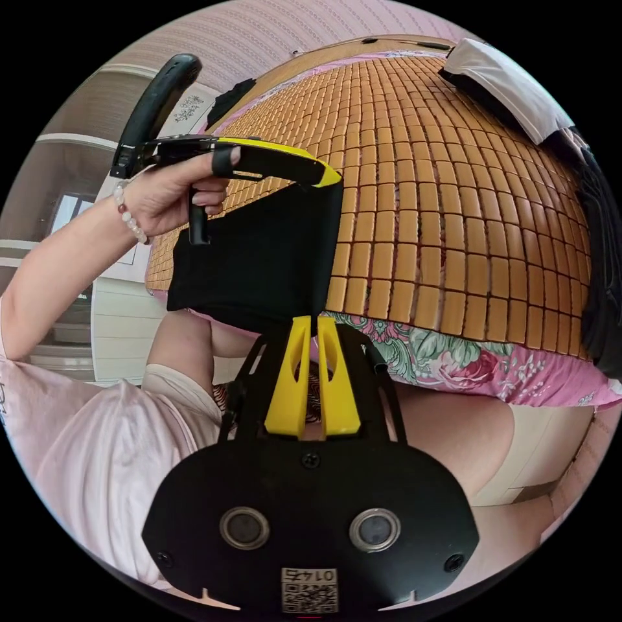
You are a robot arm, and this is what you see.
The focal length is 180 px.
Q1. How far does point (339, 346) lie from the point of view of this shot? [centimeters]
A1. around 9.2 cm

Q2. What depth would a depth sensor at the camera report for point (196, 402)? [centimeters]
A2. around 29.8 cm

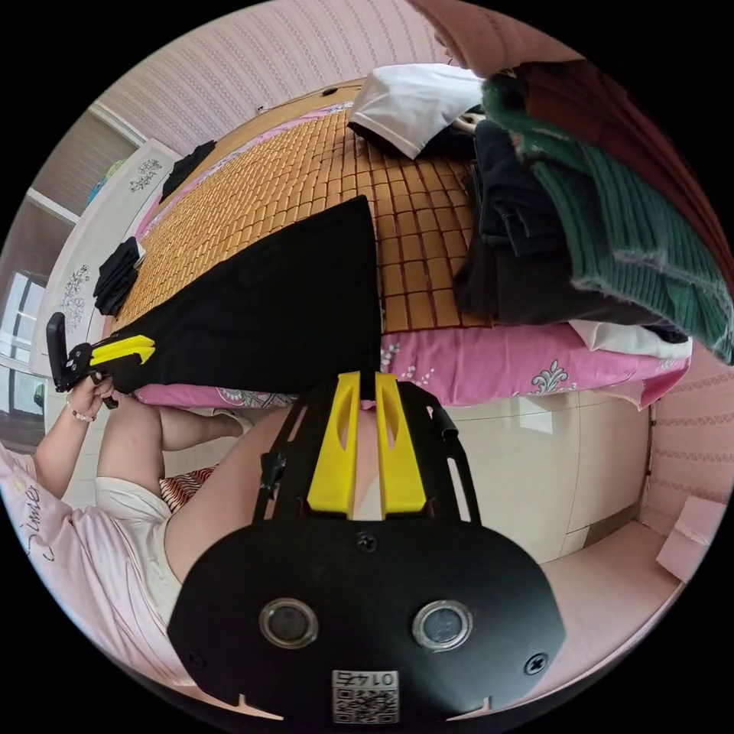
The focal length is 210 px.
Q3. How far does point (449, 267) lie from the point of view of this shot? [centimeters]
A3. around 19.1 cm

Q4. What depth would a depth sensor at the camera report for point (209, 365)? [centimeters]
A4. around 25.2 cm

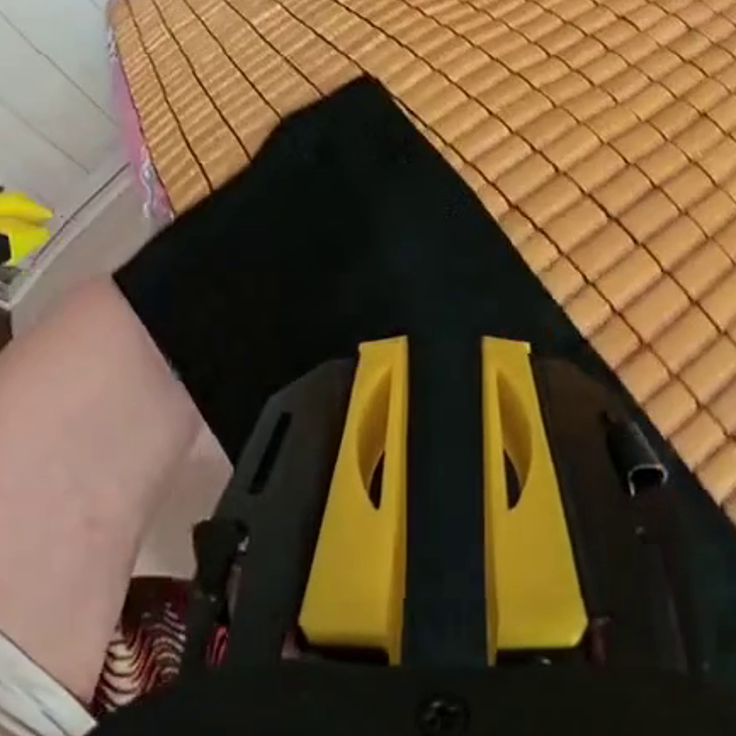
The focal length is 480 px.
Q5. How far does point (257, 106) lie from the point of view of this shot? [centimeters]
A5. around 35.9 cm

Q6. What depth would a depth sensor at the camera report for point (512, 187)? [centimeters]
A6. around 26.1 cm

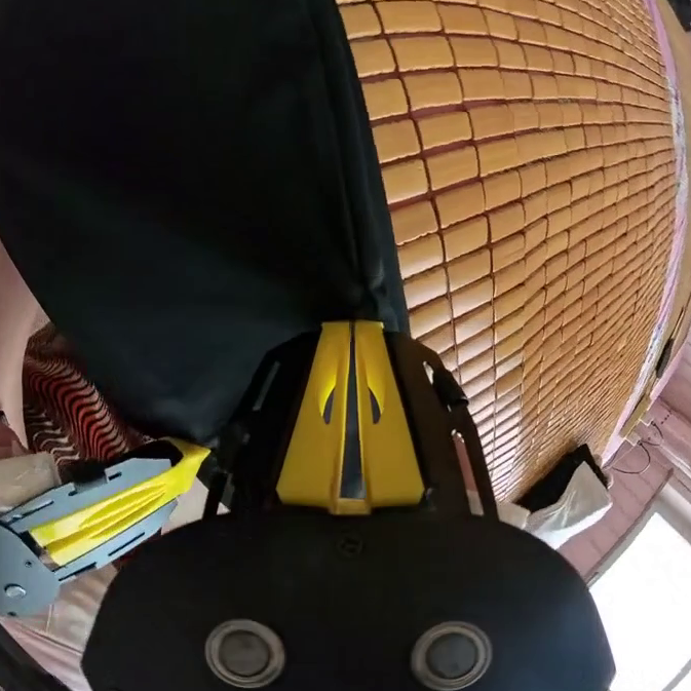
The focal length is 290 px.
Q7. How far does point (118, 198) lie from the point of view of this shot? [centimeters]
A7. around 9.1 cm

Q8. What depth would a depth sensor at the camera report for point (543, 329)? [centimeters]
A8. around 23.8 cm

